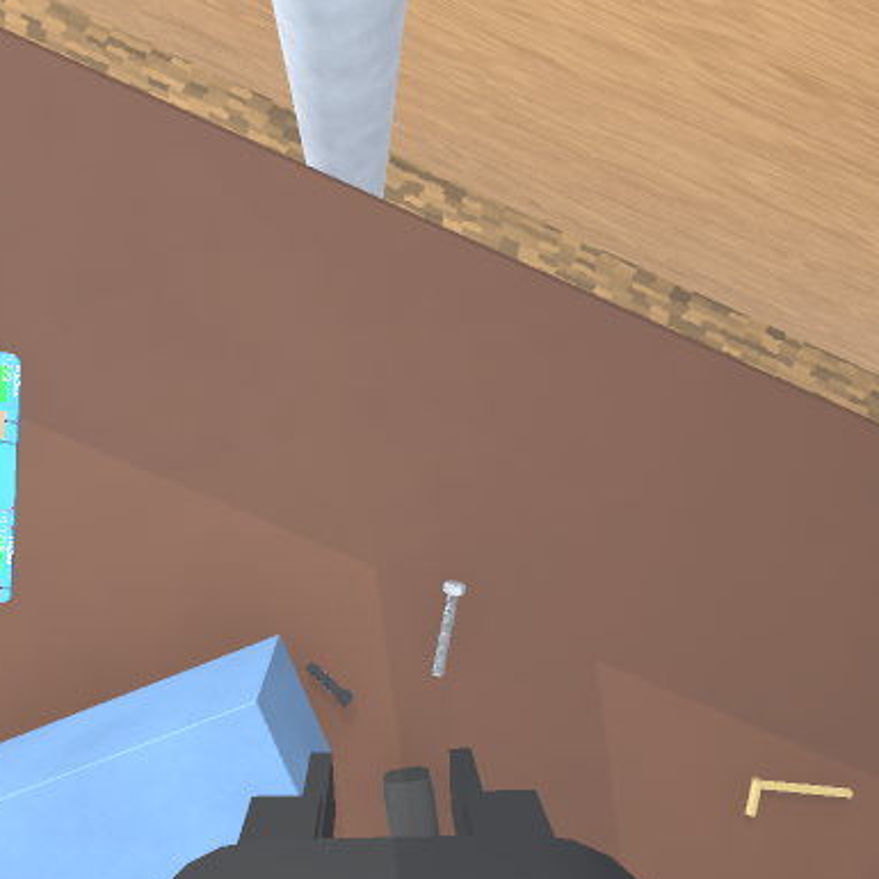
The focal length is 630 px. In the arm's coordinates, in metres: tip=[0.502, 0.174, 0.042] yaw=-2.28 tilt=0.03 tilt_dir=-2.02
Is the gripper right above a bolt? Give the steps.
Bolt: pixel (329, 686)
Spot straight below the gripper: (382, 682)
Offset right in the image: about -0.018 m
Offset up in the image: about 0.001 m
Image right, in the arm's axes = (cos(yaw), sin(yaw)) = (cos(-2.28), sin(-2.28)) = (-0.651, -0.759)
Image up, in the arm's axes = (-sin(yaw), cos(yaw)) = (0.759, -0.651)
Move = offset right * image right + offset up * image up = -0.018 * (-0.651, -0.759) + 0.001 * (0.759, -0.651) = (0.012, 0.013) m
Goal = tip + move = (0.502, 0.174) + (0.012, 0.013) = (0.514, 0.187) m
Distance to move = sqrt(0.012^2 + 0.013^2) = 0.018 m
Lined up (within 0.02 m)? 0.018 < 0.02, so yes
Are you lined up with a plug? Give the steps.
Plug: pixel (409, 802)
Spot straight below the gripper: (382, 682)
Offset right in the image: about 0.008 m
Offset up in the image: about -0.040 m
Image right, in the arm's axes = (cos(yaw), sin(yaw)) = (cos(-2.28), sin(-2.28)) = (-0.651, -0.759)
Image up, in the arm's axes = (-sin(yaw), cos(yaw)) = (0.759, -0.651)
Move = offset right * image right + offset up * image up = 0.008 * (-0.651, -0.759) + (-0.040) * (0.759, -0.651) = (-0.036, 0.020) m
Goal = tip + move = (0.502, 0.174) + (-0.036, 0.020) = (0.466, 0.194) m
Distance to move = sqrt((-0.036)^2 + 0.020^2) = 0.041 m
Lined up (within 0.02 m)? 0.041 >= 0.02, so no
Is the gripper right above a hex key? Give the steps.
Hex key: pixel (788, 788)
Spot straight below the gripper: (382, 682)
Offset right in the image: about 0.144 m
Offset up in the image: about -0.045 m
Image right, in the arm's axes = (cos(yaw), sin(yaw)) = (cos(-2.28), sin(-2.28)) = (-0.651, -0.759)
Image up, in the arm's axes = (-sin(yaw), cos(yaw)) = (0.759, -0.651)
Move = offset right * image right + offset up * image up = 0.144 * (-0.651, -0.759) + (-0.045) * (0.759, -0.651) = (-0.128, -0.080) m
Goal = tip + move = (0.502, 0.174) + (-0.128, -0.080) = (0.374, 0.094) m
Distance to move = sqrt((-0.128)^2 + (-0.080)^2) = 0.151 m
Lined up (within 0.02 m)? 0.151 >= 0.02, so no
